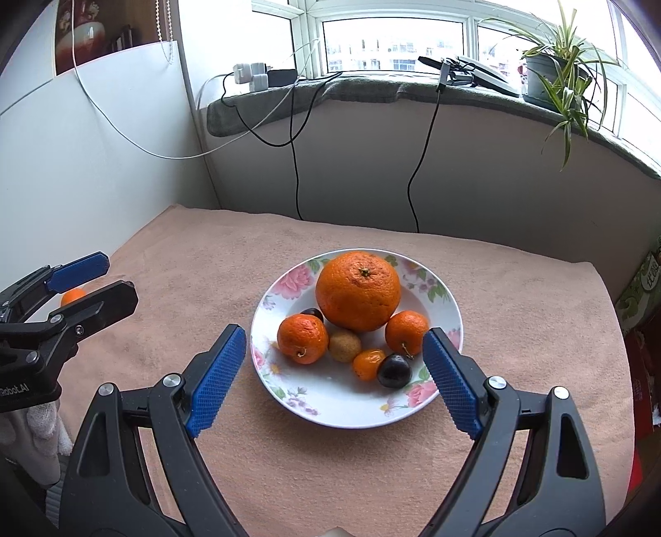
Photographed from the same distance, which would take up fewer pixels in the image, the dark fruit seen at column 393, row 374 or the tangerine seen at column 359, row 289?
the dark fruit
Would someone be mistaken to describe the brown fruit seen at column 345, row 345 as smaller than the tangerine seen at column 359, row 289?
no
